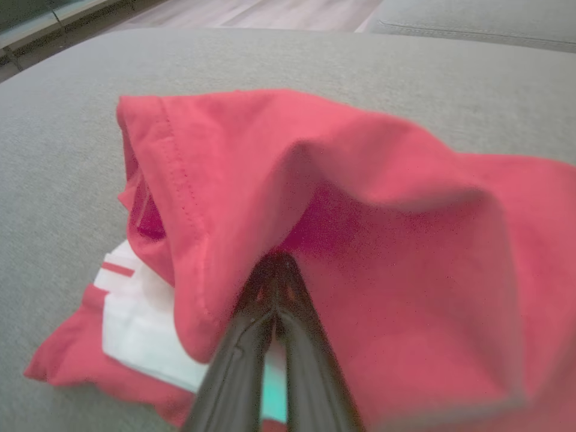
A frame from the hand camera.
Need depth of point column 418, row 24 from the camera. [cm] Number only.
47.0
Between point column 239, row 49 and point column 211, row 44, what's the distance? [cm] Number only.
5.3
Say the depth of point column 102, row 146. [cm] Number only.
23.0
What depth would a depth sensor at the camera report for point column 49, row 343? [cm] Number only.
11.9
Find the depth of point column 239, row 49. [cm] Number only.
32.8
